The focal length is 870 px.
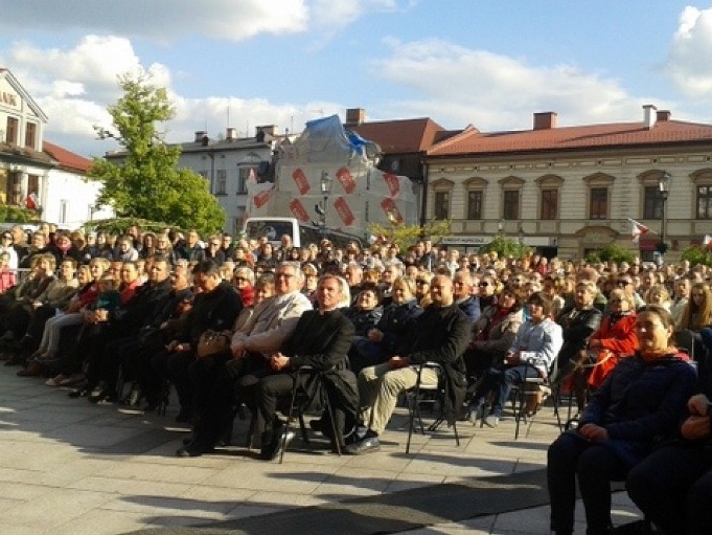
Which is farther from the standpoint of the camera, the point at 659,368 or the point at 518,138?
the point at 518,138

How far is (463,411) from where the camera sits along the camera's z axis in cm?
894

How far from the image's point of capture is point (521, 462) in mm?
6820

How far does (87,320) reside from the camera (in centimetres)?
1002

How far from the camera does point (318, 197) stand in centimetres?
4861

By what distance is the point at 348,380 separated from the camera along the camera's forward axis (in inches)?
276

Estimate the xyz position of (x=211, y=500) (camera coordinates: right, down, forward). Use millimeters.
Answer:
(-923, 1492, 5577)

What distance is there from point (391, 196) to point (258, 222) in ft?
85.7

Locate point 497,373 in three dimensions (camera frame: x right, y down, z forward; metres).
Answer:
(1.34, 1.00, 8.19)

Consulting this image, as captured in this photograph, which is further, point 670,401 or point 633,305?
point 633,305

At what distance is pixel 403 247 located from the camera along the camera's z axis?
31.9 m

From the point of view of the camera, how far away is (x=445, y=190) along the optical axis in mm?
50959

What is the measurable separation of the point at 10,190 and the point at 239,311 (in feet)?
146

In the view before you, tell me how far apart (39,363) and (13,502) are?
5.71m

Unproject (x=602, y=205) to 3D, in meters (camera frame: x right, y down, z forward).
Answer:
(13.17, -3.29, 45.91)

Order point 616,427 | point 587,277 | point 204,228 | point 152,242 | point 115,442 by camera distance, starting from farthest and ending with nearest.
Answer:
1. point 204,228
2. point 152,242
3. point 587,277
4. point 115,442
5. point 616,427

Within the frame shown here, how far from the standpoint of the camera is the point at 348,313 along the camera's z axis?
10.0 metres

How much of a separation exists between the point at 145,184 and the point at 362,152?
541 inches

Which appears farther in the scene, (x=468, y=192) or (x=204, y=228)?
(x=468, y=192)

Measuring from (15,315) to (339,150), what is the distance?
122ft

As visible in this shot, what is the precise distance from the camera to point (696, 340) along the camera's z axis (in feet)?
24.7

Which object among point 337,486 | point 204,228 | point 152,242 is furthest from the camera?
point 204,228

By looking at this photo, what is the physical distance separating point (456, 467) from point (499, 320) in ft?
8.80
